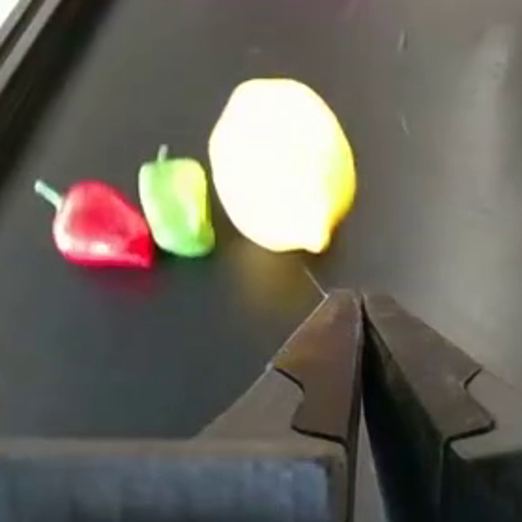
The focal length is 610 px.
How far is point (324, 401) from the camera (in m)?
0.07
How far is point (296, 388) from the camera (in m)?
0.07
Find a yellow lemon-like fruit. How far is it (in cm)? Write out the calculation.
Pixel: (281, 158)
Opposite edges: (281, 79), (281, 251)
Size in pixels = 251 - 79 = 172 px
Actual size ~ 6.2 cm
Distance = focal length * actual size / size in pixels = 610 * 6.2 / 172 = 22.0 cm
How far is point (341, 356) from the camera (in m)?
0.08
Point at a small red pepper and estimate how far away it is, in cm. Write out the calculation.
Pixel: (100, 227)
Opposite edges: (53, 224), (146, 224)
Size in pixels = 146 - 53 = 93 px
Actual size ~ 3.4 cm
Distance = focal length * actual size / size in pixels = 610 * 3.4 / 93 = 22.3 cm
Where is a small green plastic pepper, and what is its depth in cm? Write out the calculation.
Pixel: (174, 186)
Opposite edges: (143, 206), (206, 198)
Size in pixels = sqrt((206 - 143)**2 + (206 - 198)**2) = 64 px
Actual size ~ 2.3 cm
Distance = focal length * actual size / size in pixels = 610 * 2.3 / 64 = 21.9 cm
